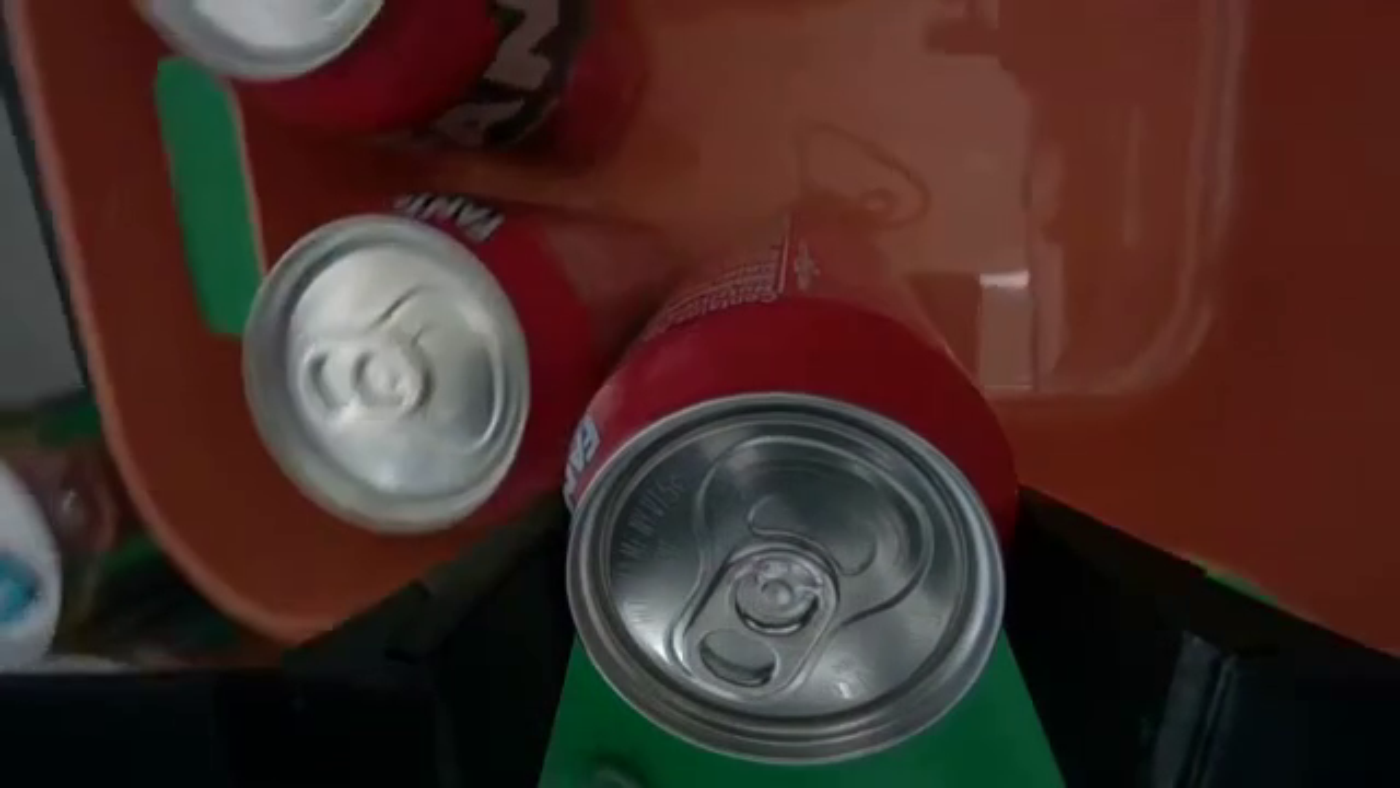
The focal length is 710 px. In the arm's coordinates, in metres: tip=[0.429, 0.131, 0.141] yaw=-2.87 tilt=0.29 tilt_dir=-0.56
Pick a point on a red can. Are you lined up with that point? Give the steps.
Red can: at (788, 561)
Spot straight below the gripper: (770, 524)
Error right in the picture ≈ 0.005 m
Error up in the picture ≈ 0.004 m
Picture right, in the arm's axes = (cos(yaw), sin(yaw)) = (cos(-2.87), sin(-2.87)) = (-0.963, -0.268)
Picture up, in the arm's axes = (-sin(yaw), cos(yaw)) = (0.268, -0.963)
Move = error right × picture right + error up × picture up = 0.005 × (-0.963, -0.268) + 0.004 × (0.268, -0.963) = (-0.004, -0.005) m
Target = tip + move = (0.429, 0.131) + (-0.004, -0.005) = (0.425, 0.126) m
Distance to move = √((-0.004)² + (-0.005)²) = 0.006 m
Lined up (within 0.02 m)? 0.006 < 0.02, so yes
